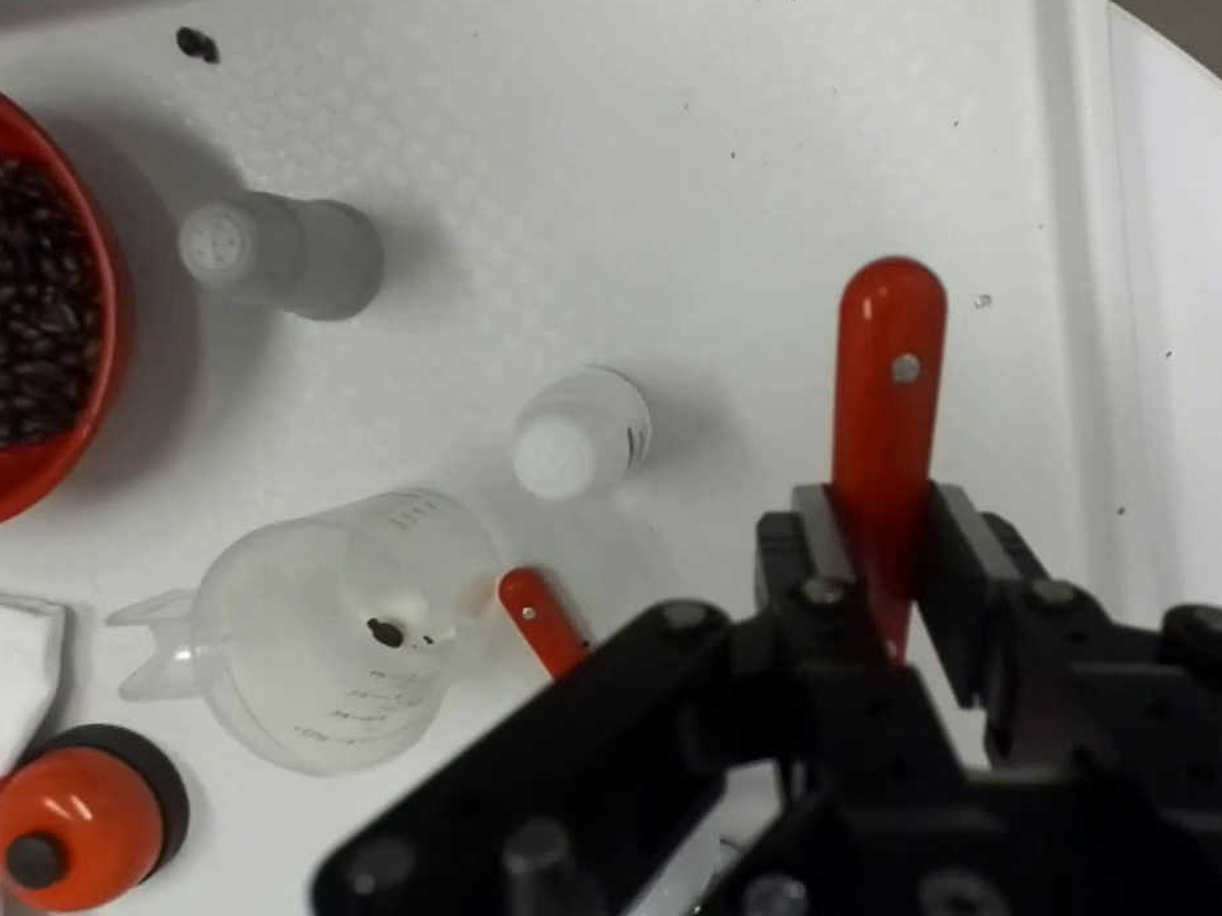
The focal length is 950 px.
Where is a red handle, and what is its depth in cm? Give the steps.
Location: (891, 314)
Opposite edges: (833, 451), (928, 460)
Span in pixels = √((928 − 833)² + (460 − 451)²) = 95 px
Actual span ≈ 1.6 cm
Depth = focal length × actual span / span in pixels = 950 × 1.6 / 95 = 16.0 cm
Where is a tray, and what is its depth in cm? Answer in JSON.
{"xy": [632, 158], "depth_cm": 34.7}
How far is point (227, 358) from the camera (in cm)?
37.0
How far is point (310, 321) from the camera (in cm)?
36.6
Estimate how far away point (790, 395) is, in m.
0.36
